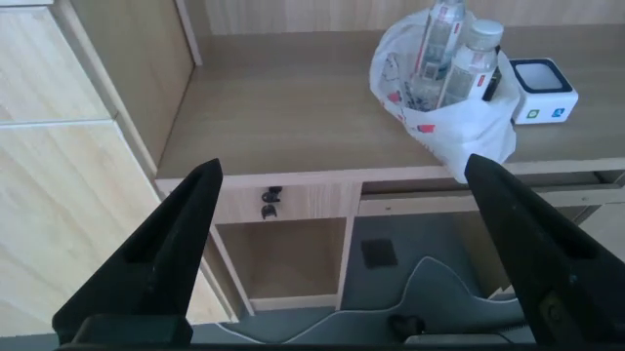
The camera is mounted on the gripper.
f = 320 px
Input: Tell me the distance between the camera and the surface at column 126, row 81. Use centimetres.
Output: 37.7 cm
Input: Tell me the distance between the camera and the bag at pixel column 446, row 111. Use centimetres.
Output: 39.5 cm
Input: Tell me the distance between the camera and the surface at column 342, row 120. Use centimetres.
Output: 51.8 cm
